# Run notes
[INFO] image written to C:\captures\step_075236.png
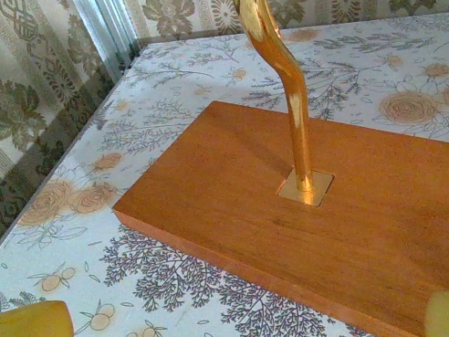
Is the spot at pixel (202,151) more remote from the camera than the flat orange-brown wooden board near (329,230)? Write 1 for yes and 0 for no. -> 1
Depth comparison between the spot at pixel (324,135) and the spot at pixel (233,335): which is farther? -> spot at pixel (324,135)
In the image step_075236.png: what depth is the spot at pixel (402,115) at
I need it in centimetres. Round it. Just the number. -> 25
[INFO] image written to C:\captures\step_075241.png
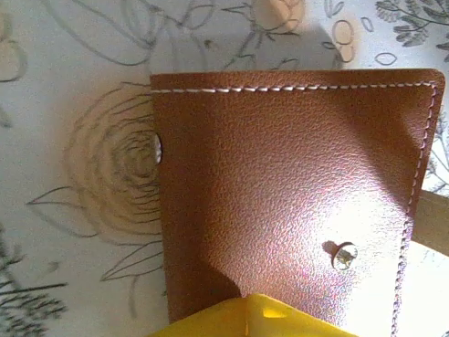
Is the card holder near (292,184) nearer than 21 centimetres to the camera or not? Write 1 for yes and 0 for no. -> 1
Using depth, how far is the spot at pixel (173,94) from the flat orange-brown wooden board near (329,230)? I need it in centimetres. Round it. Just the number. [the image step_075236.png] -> 22
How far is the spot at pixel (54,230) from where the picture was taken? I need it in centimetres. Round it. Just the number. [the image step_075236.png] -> 25
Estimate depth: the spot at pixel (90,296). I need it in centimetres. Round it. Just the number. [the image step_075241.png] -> 9
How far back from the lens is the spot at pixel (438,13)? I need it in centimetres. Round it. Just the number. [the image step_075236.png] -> 38
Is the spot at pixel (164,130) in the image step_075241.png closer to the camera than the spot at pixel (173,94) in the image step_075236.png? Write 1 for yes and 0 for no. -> 1
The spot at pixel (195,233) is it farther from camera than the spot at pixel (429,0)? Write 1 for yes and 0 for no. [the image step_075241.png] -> 0
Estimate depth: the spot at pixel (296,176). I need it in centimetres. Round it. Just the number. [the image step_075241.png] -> 9
